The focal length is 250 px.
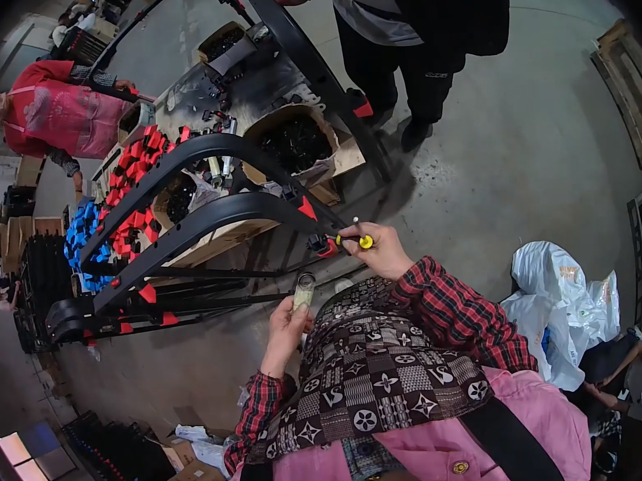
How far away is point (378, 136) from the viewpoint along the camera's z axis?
1208 millimetres

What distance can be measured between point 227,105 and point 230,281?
1112 millimetres

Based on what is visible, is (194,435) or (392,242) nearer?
(392,242)

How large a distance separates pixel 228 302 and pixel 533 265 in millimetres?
1724

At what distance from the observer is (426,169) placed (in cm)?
115.3

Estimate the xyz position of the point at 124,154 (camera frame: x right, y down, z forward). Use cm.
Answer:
(-66.7, -30.7, 64.1)

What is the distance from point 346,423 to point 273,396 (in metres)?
0.206

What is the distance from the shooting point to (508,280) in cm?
107.7

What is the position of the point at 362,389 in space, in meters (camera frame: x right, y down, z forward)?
(0.039, 0.136, 0.202)

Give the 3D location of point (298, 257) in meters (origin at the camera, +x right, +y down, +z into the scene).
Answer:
(-0.119, 0.091, 1.350)

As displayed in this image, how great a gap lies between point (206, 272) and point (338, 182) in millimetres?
1000

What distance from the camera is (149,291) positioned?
1.811ft

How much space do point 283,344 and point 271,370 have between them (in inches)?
1.89

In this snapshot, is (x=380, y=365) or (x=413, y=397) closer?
(x=413, y=397)

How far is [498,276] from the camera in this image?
108.5cm

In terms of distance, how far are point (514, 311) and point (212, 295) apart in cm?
171.1

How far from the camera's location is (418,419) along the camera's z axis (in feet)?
0.505

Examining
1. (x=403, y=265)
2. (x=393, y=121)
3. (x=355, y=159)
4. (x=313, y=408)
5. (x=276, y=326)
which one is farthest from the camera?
(x=393, y=121)

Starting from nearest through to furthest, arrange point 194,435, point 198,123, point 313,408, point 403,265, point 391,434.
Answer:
1. point 391,434
2. point 313,408
3. point 403,265
4. point 198,123
5. point 194,435

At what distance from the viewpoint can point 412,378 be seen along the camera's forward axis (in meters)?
0.193

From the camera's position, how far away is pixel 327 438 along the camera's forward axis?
0.168 m

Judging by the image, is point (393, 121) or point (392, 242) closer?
point (392, 242)

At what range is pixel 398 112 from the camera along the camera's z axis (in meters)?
1.173
